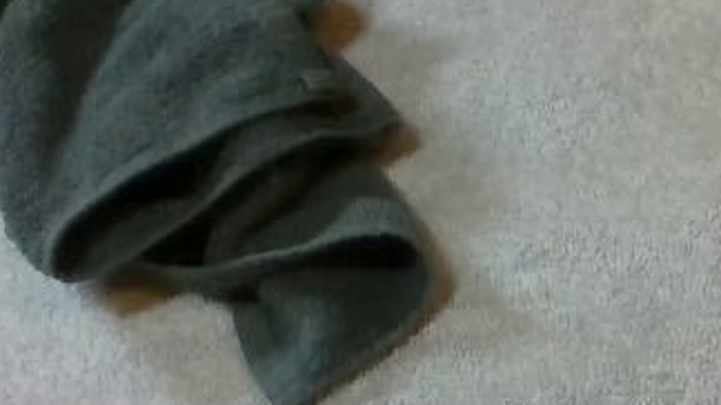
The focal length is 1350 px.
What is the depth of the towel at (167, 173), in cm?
50.3
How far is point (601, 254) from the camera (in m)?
0.463
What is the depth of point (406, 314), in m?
0.452
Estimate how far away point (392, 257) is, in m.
0.463
